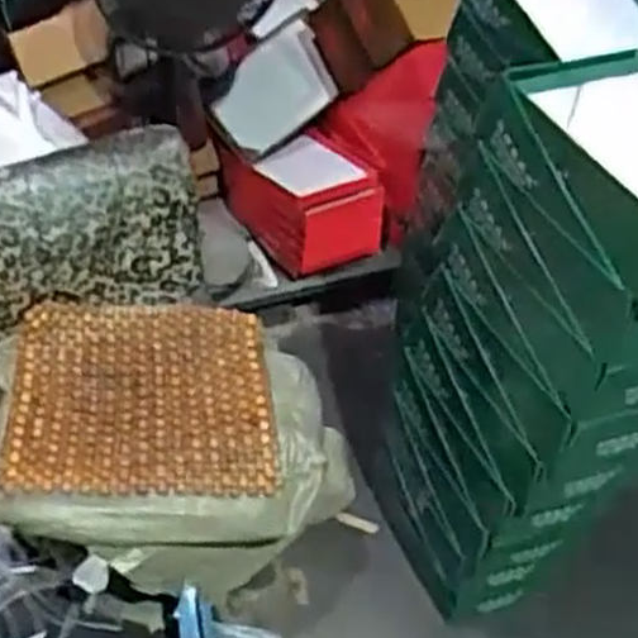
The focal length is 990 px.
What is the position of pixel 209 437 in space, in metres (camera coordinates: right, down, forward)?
(-0.171, 0.183, 1.533)

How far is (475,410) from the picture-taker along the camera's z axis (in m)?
1.541

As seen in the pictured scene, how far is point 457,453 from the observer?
1630 millimetres

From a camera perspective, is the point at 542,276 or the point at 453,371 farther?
the point at 453,371

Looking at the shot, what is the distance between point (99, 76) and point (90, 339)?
0.652 metres

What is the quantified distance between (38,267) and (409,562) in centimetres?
85.9

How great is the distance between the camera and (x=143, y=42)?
192.4cm

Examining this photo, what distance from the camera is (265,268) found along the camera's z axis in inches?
96.68

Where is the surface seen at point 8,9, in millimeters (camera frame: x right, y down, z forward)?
(-614, -613, 1897)

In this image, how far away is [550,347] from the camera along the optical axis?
1.323 meters

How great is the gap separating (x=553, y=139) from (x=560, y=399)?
0.326m

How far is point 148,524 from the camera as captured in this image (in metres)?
1.440

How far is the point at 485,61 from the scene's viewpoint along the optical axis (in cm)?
175.2

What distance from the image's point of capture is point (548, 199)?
126.3 cm

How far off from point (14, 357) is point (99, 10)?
29.65 inches

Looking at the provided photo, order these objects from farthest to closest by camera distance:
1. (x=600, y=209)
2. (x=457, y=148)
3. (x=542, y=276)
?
(x=457, y=148) → (x=542, y=276) → (x=600, y=209)

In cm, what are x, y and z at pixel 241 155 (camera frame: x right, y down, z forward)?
(-19.1, -40.0, 239.7)

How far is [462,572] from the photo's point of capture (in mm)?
1684

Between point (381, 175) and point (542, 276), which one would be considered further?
point (381, 175)

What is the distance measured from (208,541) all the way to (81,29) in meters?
1.109

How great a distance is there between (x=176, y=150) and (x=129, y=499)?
1.973 ft

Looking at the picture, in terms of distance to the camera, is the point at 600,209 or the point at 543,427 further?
the point at 543,427

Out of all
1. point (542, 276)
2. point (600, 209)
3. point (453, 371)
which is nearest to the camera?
point (600, 209)
